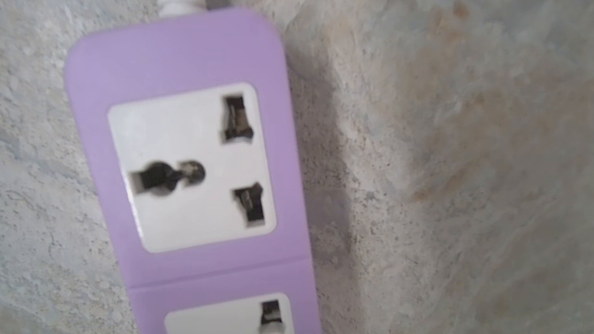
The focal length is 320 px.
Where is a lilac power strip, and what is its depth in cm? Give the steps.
Pixel: (211, 247)
Opposite edges: (118, 259), (307, 234)
Apparent size = sqrt((307 - 118)^2 + (259 - 234)^2) = 191 px
True size ≈ 4.5 cm
Depth = focal length * true size / apparent size = 320 * 4.5 / 191 = 7.5 cm
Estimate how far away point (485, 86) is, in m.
0.109
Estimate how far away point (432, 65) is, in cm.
10.7
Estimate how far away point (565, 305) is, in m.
0.132
